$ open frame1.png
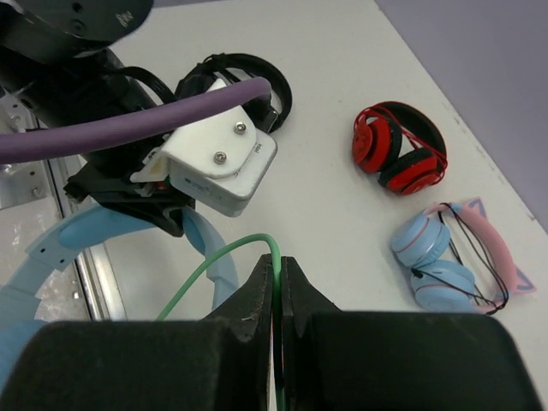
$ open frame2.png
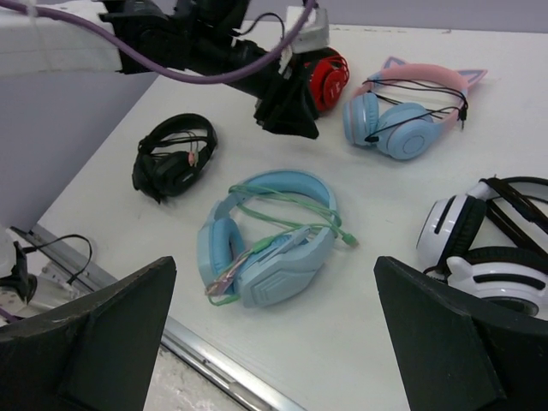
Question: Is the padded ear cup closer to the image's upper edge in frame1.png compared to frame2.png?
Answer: No

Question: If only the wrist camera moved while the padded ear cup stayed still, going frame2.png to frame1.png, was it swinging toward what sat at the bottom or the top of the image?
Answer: The top

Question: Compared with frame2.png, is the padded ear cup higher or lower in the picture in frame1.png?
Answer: Lower

